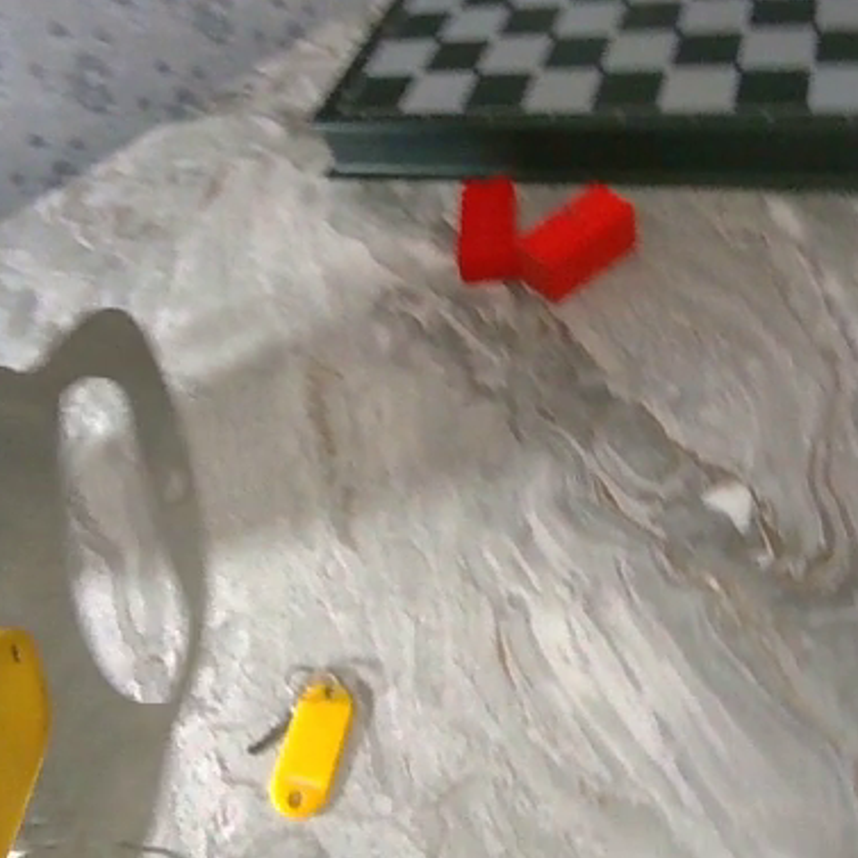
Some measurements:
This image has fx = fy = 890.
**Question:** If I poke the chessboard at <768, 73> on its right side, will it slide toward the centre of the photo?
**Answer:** yes

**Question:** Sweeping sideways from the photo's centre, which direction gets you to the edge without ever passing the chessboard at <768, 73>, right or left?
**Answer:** left

